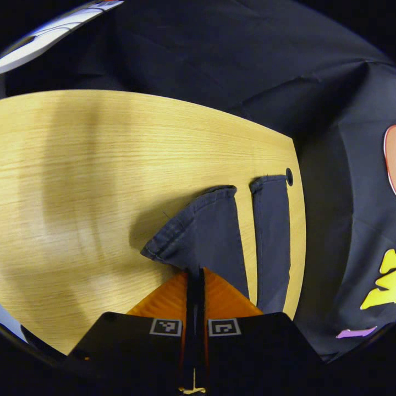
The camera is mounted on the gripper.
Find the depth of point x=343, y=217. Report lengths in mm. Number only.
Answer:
418
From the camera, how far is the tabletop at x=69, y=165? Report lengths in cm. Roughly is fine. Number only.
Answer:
10
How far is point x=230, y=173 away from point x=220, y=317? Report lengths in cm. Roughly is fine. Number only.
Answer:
20
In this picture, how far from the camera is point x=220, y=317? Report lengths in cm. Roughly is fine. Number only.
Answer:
7
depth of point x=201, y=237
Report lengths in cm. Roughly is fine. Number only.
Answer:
18
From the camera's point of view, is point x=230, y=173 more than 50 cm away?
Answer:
nope
